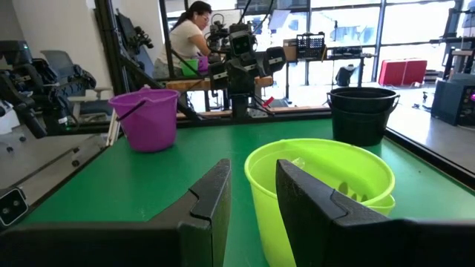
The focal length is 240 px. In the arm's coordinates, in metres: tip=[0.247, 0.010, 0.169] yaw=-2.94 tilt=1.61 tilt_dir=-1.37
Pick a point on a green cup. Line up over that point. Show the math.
Green cup: at (272, 204)
Spot straight below the gripper: below the image
Offset right in the image ≈ 0.017 m
Offset up in the image ≈ 0.084 m
Image right, in the arm's axes = (cos(yaw), sin(yaw)) = (cos(-2.94), sin(-2.94)) = (-0.980, -0.200)
Image up, in the arm's axes = (-sin(yaw), cos(yaw)) = (0.200, -0.980)
Move = offset right × image right + offset up × image up = 0.017 × (-0.980, -0.200) + 0.084 × (0.200, -0.980) = (0.000, -0.086) m
Goal = tip + move = (0.247, 0.010) + (0.000, -0.086) = (0.247, -0.076) m
Length of the move = √(0.000² + (-0.086)²) = 0.086 m
Already lined up (within 0.02 m)? 0.086 ≥ 0.02, so no
